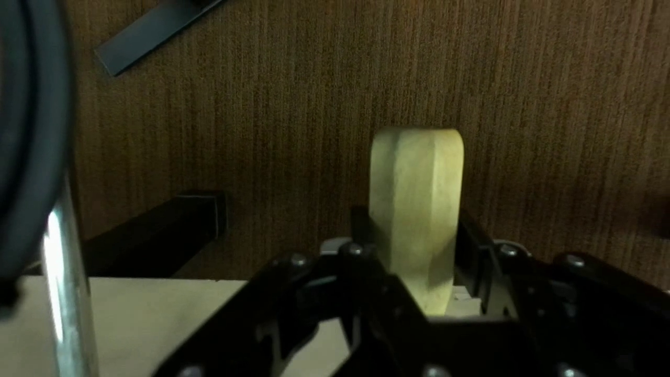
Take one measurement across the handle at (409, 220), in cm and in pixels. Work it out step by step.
Actual size ≈ 3.1 cm
Opposite edges: (370, 219), (457, 223)
Size in pixels = √((457 − 370)² + (223 − 219)²) = 87 px
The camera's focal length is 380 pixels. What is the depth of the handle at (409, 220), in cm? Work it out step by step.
Distance = focal length × actual size / size in pixels = 380 × 3.1 / 87 = 13.5 cm
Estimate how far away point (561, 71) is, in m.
0.93
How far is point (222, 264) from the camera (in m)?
1.05
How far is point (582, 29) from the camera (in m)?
0.91
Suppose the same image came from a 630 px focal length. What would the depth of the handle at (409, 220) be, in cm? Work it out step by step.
Distance = focal length × actual size / size in pixels = 630 × 3.1 / 87 = 22.4 cm
